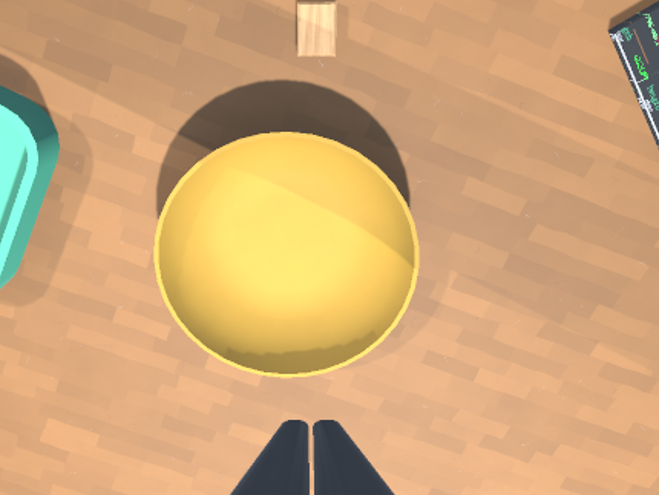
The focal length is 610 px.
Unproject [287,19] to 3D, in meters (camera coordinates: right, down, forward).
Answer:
(-0.028, -0.147, 0.391)

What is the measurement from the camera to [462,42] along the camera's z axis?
401 millimetres

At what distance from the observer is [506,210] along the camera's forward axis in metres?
0.444

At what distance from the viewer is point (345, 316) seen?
45.3 centimetres

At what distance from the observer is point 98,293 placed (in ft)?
1.497

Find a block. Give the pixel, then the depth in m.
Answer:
[316,28], 0.382 m

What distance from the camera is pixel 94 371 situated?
481mm

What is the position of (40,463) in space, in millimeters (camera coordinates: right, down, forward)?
(-251, 188, 512)

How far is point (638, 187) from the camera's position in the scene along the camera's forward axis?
441 mm

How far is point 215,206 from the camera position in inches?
16.71

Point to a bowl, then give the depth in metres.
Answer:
(285,255), 0.446 metres

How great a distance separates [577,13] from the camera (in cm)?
39.8
